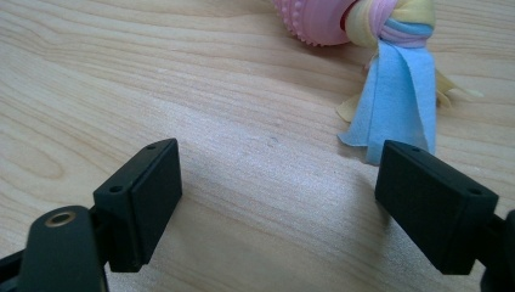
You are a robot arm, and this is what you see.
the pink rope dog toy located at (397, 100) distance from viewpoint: 3.9 inches
